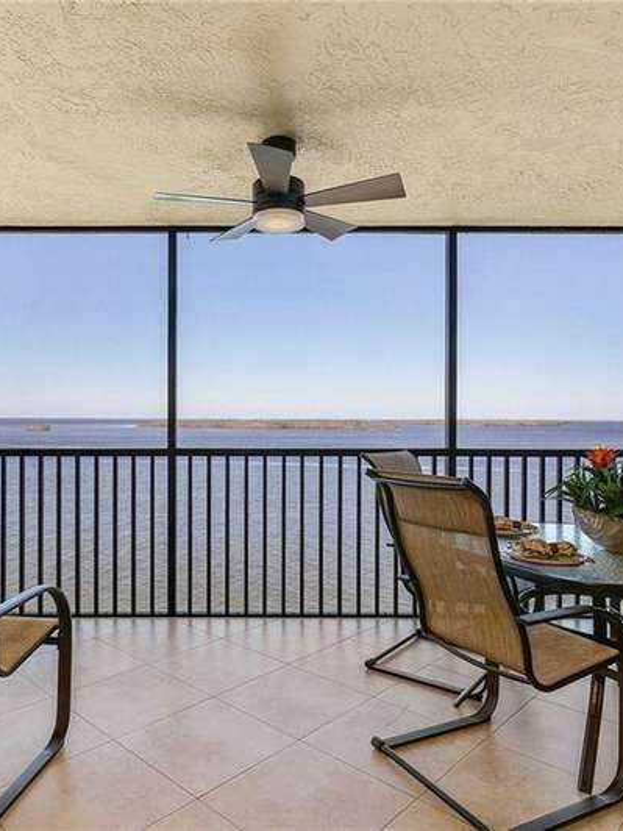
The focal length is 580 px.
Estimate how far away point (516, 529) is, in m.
2.494
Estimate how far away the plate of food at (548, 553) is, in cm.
204.3
